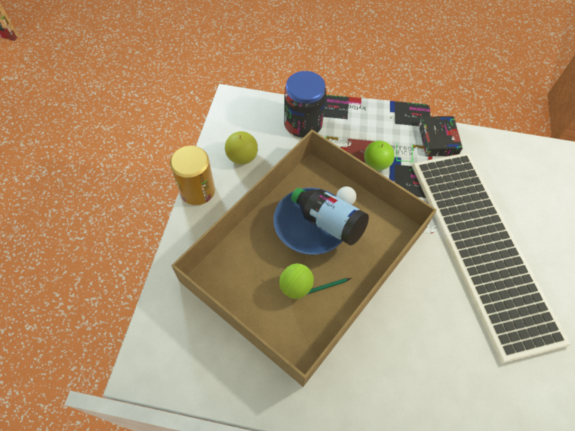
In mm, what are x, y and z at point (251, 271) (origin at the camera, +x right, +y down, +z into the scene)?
(-68, 106, 905)

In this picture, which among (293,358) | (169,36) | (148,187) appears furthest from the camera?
(169,36)

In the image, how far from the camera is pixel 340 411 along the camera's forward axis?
786 millimetres

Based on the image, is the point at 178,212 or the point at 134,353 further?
the point at 178,212

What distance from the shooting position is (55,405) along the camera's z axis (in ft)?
4.621

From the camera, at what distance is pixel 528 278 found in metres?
0.891

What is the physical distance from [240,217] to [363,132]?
0.357 meters

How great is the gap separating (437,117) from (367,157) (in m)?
0.208

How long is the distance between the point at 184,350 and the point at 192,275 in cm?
14.1

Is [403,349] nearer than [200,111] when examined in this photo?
Yes

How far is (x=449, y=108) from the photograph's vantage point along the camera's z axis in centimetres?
201.7

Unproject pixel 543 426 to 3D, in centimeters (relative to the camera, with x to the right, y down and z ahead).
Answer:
(42.2, 34.9, 78.0)

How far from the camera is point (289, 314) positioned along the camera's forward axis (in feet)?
2.834

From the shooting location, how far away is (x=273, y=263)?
914 millimetres

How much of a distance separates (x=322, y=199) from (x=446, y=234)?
268 millimetres

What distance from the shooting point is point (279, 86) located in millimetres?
2065

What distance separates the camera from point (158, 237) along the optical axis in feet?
5.551
